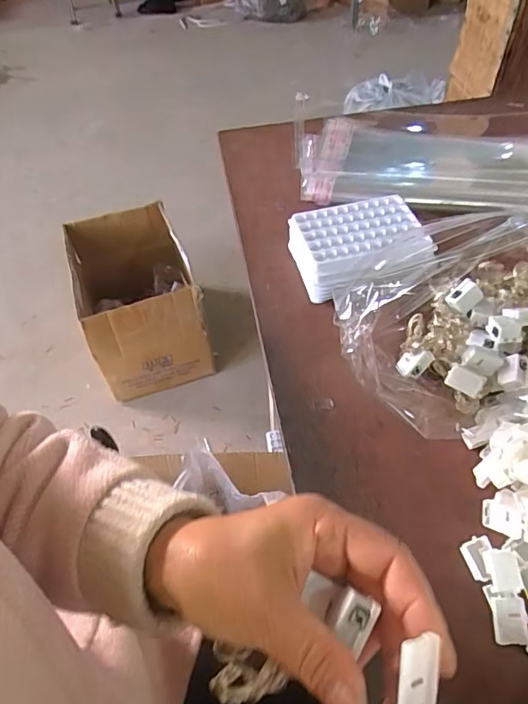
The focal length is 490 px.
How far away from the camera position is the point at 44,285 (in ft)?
5.102

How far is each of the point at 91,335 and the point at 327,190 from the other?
0.706m

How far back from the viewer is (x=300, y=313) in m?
0.492

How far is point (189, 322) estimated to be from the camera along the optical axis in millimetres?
1162

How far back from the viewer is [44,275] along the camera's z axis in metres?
1.572

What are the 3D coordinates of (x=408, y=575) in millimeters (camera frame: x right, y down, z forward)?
(62, 95, 211)

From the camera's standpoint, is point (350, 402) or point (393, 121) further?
point (393, 121)

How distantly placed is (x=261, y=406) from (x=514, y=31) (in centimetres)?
107.3

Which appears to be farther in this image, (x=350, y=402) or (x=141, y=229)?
(x=141, y=229)

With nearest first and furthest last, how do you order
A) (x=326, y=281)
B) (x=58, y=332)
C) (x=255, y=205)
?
(x=326, y=281) → (x=255, y=205) → (x=58, y=332)

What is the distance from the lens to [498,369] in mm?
396

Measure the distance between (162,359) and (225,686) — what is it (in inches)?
41.54

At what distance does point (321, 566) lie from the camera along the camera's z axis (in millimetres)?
228

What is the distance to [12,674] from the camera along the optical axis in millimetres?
206

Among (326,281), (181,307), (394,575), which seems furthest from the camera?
(181,307)

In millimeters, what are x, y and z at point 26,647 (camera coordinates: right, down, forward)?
(-106, 132, 220)

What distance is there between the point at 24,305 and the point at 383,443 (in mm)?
1446

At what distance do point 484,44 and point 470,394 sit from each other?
124.2 centimetres

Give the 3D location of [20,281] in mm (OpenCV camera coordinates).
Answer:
(-790, -229, 1603)

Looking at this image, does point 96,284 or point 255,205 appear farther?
point 96,284

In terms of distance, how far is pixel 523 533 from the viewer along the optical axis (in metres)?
0.336

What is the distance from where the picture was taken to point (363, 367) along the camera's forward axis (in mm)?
401

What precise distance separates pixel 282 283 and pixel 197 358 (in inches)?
30.46
